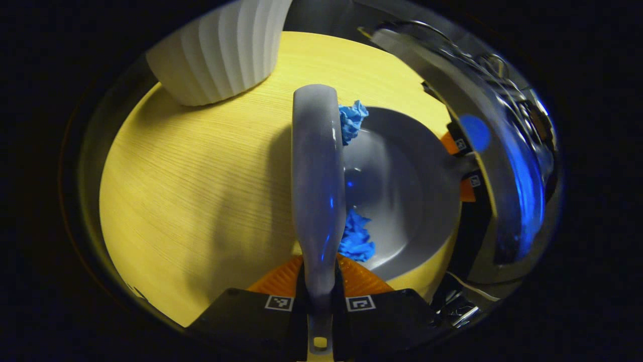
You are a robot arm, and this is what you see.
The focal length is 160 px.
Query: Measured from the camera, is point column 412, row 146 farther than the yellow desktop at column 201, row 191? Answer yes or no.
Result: yes
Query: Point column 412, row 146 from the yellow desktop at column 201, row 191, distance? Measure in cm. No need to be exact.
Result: 28 cm
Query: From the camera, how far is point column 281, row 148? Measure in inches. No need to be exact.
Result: 7 in
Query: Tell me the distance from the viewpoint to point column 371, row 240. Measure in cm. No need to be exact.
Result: 18 cm
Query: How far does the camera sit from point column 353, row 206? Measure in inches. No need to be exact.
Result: 7 in
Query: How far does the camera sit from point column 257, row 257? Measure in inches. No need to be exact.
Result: 6 in
